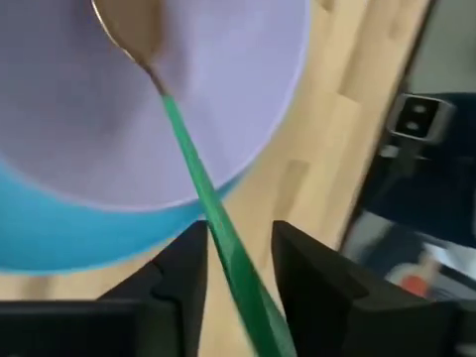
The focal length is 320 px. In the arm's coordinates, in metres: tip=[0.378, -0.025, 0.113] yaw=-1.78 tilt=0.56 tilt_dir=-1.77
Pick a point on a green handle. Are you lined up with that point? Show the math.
Green handle: pixel (261, 316)
Going straight down, the gripper lands at: (186, 196)
Error right in the picture ≈ -0.017 m, after correcting for the viewing angle (in raw pixels, the point is right of the landing spot)
Error up in the picture ≈ -0.004 m
Picture right, in the arm's axes = (cos(yaw), sin(yaw)) = (cos(-1.78), sin(-1.78)) = (-0.208, -0.978)
Picture up, in the arm's axes = (-sin(yaw), cos(yaw)) = (0.978, -0.208)
Move = error right × picture right + error up × picture up = -0.017 × (-0.208, -0.978) + (-0.004) × (0.978, -0.208) = (0.000, 0.017) m
Goal = tip + move = (0.378, -0.025) + (0.000, 0.017) = (0.378, -0.008) m
Distance to move = √(0.000² + 0.017²) = 0.017 m
Lined up (within 0.02 m)? 0.017 < 0.02, so yes
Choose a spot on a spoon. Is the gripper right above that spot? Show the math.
Spoon: pixel (131, 18)
Going straight down, the gripper lands at: (186, 196)
Error right in the picture ≈ -0.006 m
Error up in the picture ≈ 0.076 m
Picture right, in the arm's axes = (cos(yaw), sin(yaw)) = (cos(-1.78), sin(-1.78)) = (-0.208, -0.978)
Picture up, in the arm's axes = (-sin(yaw), cos(yaw)) = (0.978, -0.208)
Move = error right × picture right + error up × picture up = -0.006 × (-0.208, -0.978) + 0.076 × (0.978, -0.208) = (0.076, -0.010) m
Goal = tip + move = (0.378, -0.025) + (0.076, -0.010) = (0.454, -0.035) m
Distance to move = √(0.076² + (-0.010)²) = 0.077 m
Lined up (within 0.02 m)? 0.077 ≥ 0.02, so no
